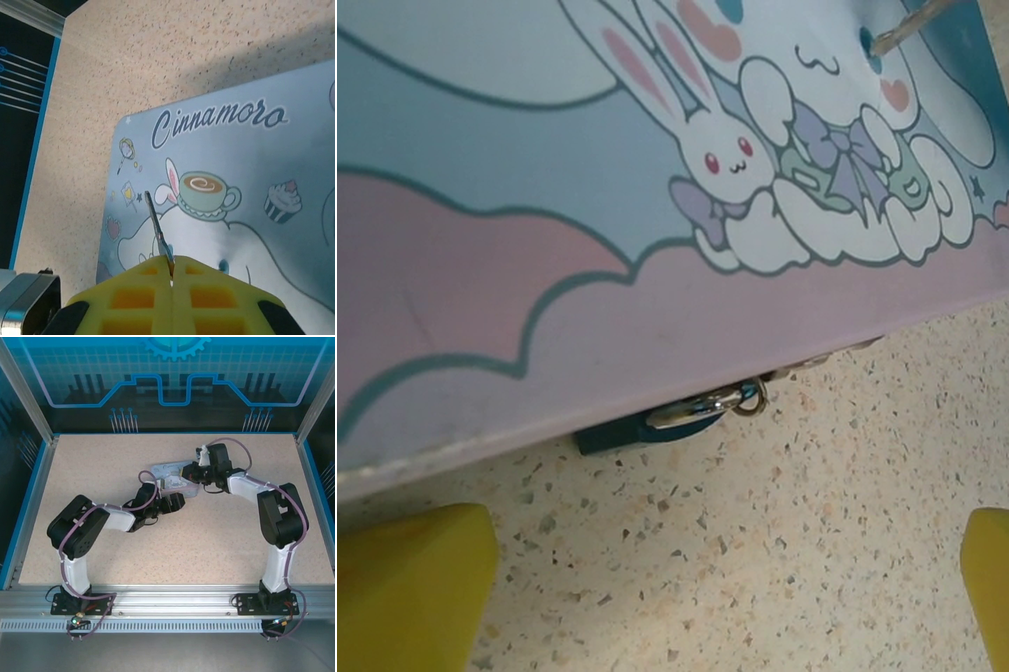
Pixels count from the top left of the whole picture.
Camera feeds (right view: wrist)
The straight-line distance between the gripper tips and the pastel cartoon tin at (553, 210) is 0.07 m.
